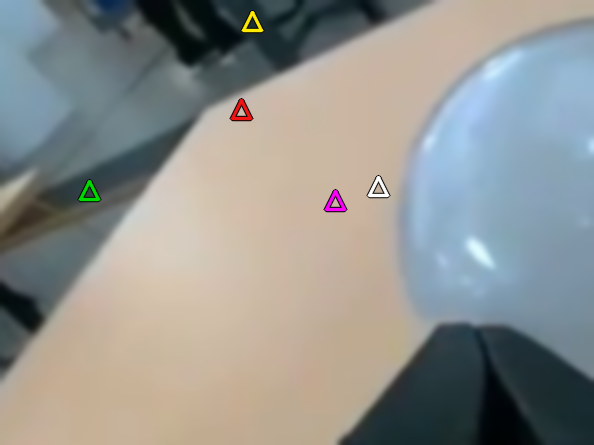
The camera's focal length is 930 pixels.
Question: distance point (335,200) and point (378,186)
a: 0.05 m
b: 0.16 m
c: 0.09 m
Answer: a: 0.05 m

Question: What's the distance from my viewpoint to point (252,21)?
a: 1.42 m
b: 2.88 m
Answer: b: 2.88 m

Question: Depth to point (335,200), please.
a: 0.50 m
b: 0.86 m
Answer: b: 0.86 m

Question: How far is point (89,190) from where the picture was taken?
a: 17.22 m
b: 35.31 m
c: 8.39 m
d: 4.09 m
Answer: d: 4.09 m

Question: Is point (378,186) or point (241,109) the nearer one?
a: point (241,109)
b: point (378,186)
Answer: b: point (378,186)

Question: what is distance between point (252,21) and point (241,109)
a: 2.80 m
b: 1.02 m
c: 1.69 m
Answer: c: 1.69 m

